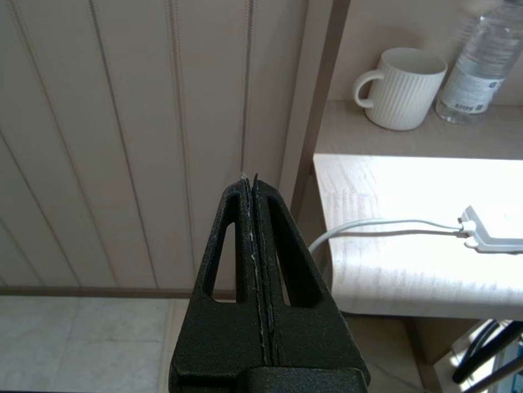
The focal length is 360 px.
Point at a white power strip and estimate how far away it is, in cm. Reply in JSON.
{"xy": [518, 230], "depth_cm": 38.2}
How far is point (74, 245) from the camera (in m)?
0.930
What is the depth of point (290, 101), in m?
0.623
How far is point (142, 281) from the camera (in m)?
1.058
